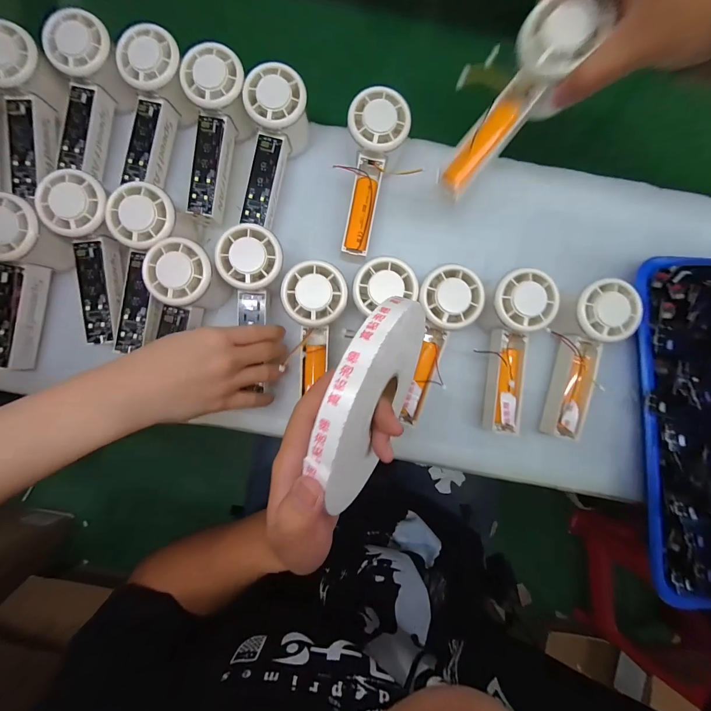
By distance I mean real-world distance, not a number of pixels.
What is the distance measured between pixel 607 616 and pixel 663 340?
40.90 inches

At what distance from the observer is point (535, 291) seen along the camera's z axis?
11.44 inches

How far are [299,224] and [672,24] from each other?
0.293m

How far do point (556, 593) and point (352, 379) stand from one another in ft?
4.285

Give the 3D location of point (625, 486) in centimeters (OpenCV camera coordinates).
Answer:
(27.1, 13.1, 33.0)

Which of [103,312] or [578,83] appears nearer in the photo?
[578,83]

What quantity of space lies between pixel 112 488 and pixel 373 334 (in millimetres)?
1255

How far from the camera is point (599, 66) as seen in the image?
219 millimetres

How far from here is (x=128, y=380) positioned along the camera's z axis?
209 millimetres

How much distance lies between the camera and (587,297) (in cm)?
29.4

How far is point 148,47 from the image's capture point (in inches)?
11.75

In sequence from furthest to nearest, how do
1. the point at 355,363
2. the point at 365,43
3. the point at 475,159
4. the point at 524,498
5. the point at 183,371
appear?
the point at 524,498
the point at 365,43
the point at 475,159
the point at 183,371
the point at 355,363

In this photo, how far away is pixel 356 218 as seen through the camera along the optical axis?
32.8 centimetres

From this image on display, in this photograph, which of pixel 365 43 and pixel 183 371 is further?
pixel 365 43

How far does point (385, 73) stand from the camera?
65.0 cm

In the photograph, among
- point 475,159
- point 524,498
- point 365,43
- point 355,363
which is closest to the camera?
point 355,363

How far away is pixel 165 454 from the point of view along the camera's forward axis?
119.0 cm

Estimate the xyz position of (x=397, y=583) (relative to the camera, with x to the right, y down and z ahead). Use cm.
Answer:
(4.2, 22.6, 32.7)

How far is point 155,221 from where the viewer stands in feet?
0.936

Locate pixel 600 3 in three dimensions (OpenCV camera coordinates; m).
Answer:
(0.167, -0.240, 0.225)

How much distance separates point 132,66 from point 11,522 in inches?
41.24

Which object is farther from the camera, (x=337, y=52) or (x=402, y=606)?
(x=337, y=52)

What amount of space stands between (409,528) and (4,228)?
52.2 centimetres
